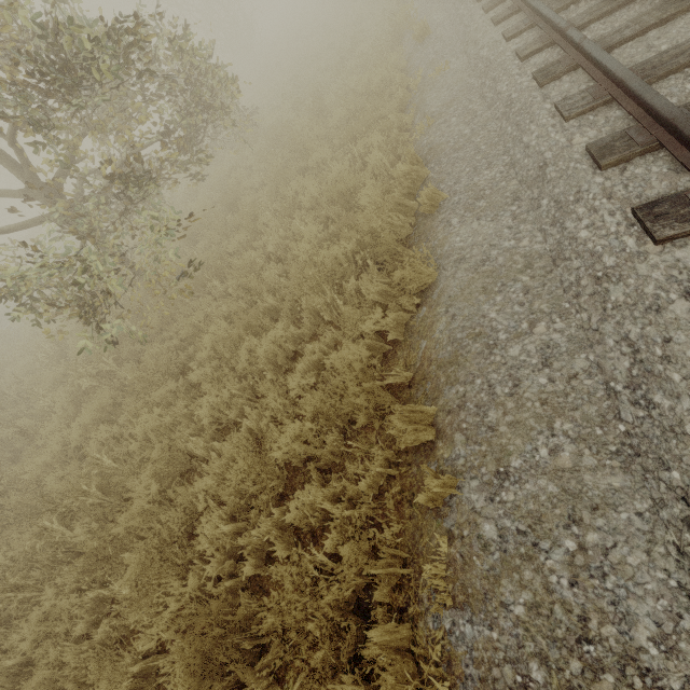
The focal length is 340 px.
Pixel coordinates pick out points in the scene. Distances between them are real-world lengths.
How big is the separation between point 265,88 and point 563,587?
67.5 ft

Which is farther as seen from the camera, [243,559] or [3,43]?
[3,43]

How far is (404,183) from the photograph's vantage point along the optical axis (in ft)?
15.7

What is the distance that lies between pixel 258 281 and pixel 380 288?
2440 mm

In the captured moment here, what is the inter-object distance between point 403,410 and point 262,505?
1.63 metres

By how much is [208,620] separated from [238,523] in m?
0.90

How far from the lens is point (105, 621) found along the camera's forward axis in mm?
3164

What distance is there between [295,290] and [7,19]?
12.7ft

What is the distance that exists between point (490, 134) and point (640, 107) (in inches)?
68.4

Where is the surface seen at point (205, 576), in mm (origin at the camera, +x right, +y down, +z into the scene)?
(-1339, 2218, 3309)

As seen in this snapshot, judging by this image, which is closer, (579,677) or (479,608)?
(579,677)

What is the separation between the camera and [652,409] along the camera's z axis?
6.33ft

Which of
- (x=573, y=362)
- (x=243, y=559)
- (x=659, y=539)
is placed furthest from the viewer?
(x=243, y=559)

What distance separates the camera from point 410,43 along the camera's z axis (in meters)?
9.05

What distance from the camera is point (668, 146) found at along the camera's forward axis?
8.86ft

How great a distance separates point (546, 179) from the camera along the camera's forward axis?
3.38 m

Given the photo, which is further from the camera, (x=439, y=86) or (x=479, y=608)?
(x=439, y=86)

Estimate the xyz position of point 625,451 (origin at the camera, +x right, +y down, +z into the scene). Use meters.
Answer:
(1.58, 0.60, 1.95)

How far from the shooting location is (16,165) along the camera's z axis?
6488 mm

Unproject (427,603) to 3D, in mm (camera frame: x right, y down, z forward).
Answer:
(512, 1604, 2143)

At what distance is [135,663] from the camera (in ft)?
10.2

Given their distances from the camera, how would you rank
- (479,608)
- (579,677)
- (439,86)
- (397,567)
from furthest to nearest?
1. (439,86)
2. (397,567)
3. (479,608)
4. (579,677)

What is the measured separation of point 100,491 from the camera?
175 inches
